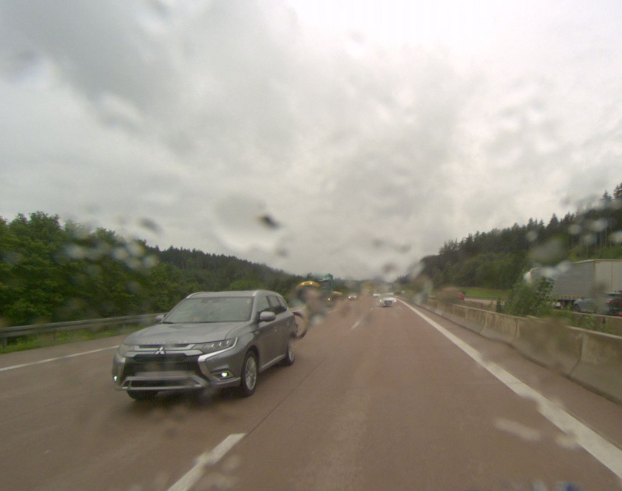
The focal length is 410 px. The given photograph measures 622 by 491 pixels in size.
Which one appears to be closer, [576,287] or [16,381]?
[16,381]

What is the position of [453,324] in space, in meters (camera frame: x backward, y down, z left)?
(-17.90, 3.63, -6.71)

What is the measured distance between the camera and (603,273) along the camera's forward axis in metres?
25.3

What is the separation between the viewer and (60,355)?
1437 centimetres

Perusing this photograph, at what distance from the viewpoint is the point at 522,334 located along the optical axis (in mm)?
8680

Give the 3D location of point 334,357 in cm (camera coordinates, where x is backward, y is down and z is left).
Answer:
(-1045, 291, -69)

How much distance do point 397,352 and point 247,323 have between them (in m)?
4.51

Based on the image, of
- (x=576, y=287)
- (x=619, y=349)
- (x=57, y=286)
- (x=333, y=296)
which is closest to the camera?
(x=619, y=349)

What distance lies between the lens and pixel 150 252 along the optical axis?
7361cm

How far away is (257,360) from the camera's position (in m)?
6.71

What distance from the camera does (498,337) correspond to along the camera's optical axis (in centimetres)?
1062

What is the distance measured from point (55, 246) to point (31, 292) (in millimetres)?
5834

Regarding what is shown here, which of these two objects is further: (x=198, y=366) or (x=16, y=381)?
(x=16, y=381)

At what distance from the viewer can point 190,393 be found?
572 cm

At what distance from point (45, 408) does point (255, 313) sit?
3572mm

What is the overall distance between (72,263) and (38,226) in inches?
252

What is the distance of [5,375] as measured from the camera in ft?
35.7

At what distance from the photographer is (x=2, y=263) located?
4820 centimetres

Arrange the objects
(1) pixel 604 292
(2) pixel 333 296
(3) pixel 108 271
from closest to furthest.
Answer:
(1) pixel 604 292 < (2) pixel 333 296 < (3) pixel 108 271

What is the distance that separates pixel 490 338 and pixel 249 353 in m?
8.01

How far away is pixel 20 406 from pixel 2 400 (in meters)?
0.82

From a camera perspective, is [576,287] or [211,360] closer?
[211,360]

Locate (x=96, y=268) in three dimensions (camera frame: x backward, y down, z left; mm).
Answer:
(-60400, 3455, 26904)
